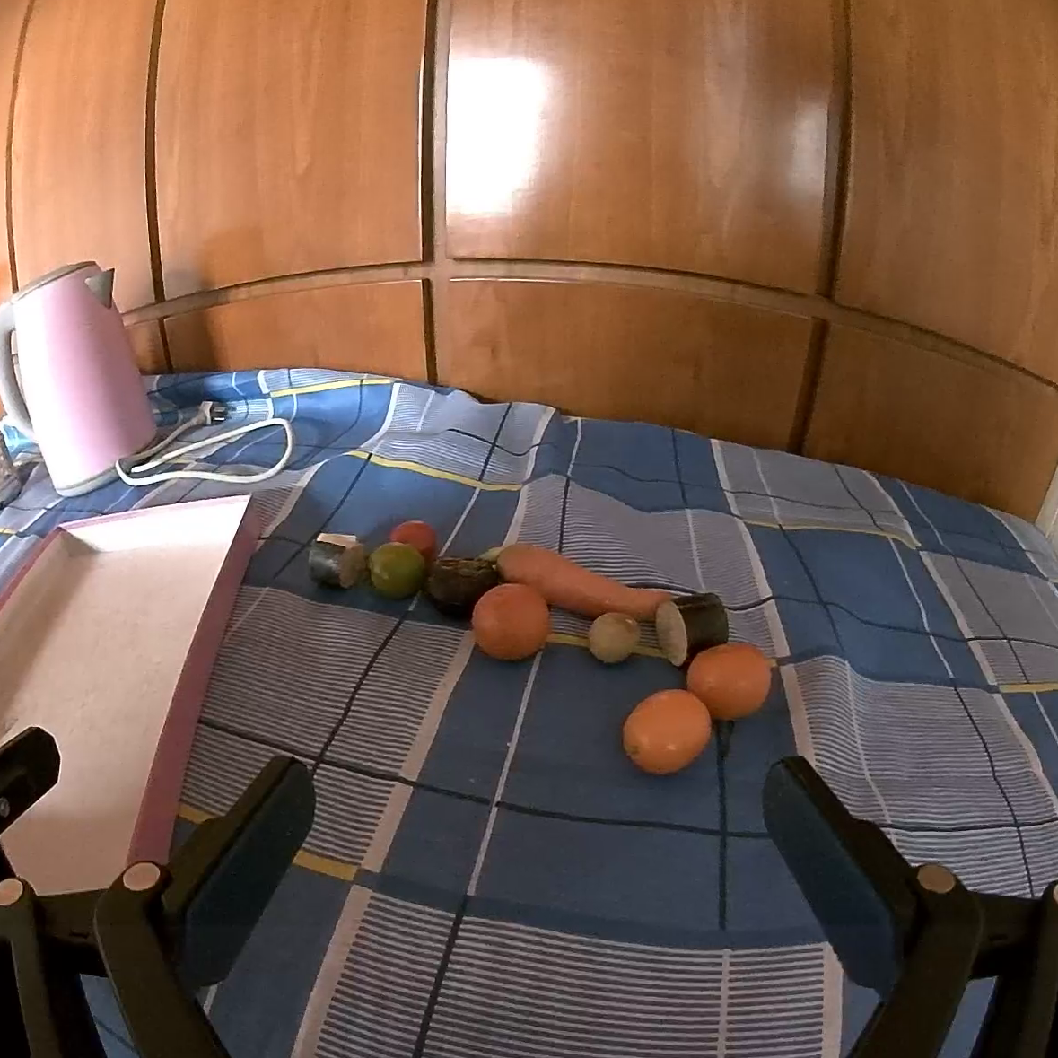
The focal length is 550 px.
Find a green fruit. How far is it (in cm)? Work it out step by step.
Pixel: (397, 567)
Endpoints: (397, 542), (397, 598)
Apparent size = 598 - 542 = 56 px
Actual size: about 3.2 cm
Distance = focal length * actual size / apparent size = 550 * 3.2 / 56 = 31.4 cm
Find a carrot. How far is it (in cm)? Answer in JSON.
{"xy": [572, 588], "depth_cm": 30.6}
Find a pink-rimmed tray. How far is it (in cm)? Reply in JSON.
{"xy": [99, 644], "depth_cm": 25.6}
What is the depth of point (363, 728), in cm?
23.5
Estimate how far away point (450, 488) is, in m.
0.415
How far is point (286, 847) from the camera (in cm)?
8.7
